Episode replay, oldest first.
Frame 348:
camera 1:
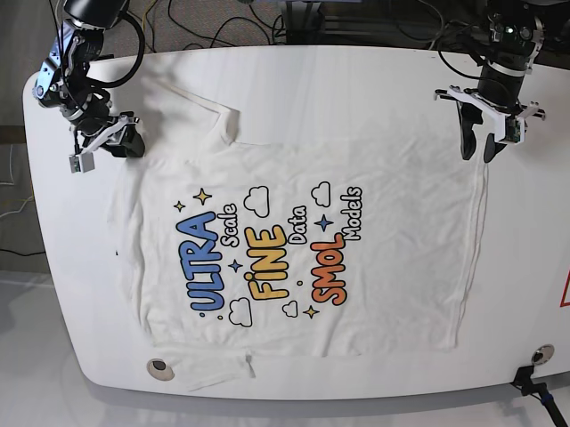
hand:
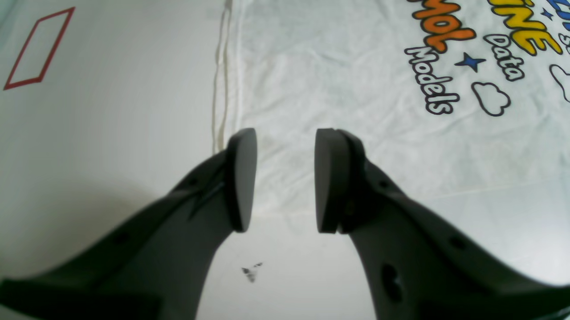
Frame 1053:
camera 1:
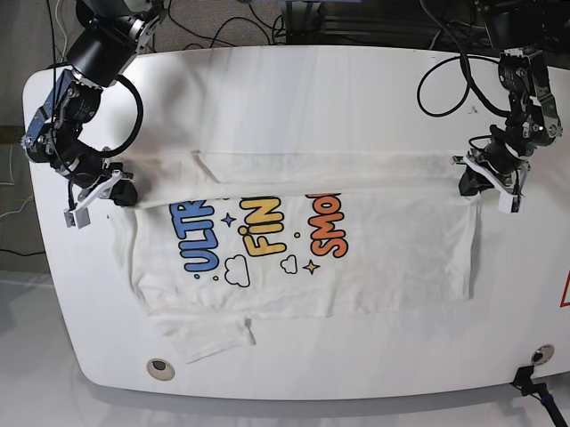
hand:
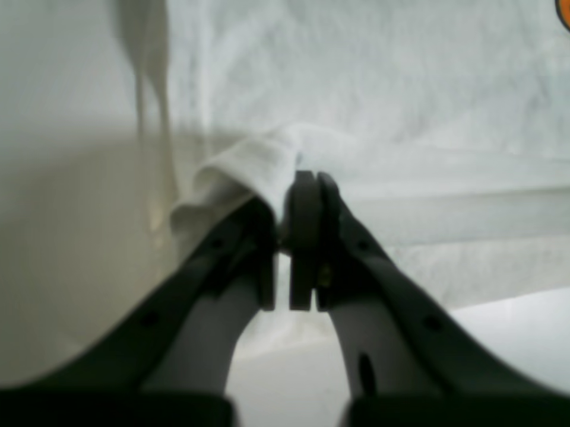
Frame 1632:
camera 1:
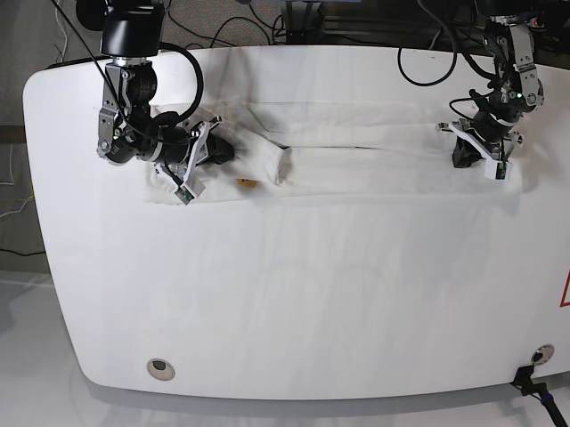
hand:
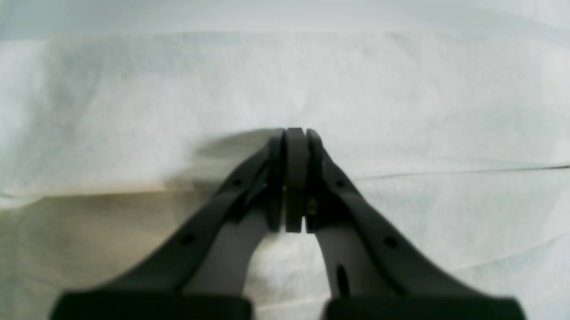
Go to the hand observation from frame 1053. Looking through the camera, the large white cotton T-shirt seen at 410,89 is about 17.0 cm away.
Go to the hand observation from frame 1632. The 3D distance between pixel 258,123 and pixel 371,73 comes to 7.0 cm.
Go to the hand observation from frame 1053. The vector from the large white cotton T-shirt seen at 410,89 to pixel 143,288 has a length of 16.2 cm.
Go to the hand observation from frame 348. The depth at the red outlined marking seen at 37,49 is 37.8 cm.
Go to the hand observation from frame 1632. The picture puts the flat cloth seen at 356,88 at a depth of 13.5 cm.
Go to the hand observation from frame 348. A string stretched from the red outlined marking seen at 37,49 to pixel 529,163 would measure 67.1 cm.
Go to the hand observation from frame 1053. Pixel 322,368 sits 14.5 cm from the camera.
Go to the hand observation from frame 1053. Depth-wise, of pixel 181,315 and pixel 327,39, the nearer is pixel 181,315.
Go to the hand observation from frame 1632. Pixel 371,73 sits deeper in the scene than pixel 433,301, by 9.4 cm.
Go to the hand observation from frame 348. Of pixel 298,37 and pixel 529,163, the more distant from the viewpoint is pixel 298,37.
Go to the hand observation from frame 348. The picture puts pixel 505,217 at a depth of 20.7 cm.
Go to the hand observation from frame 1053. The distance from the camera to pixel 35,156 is 13.3 cm.
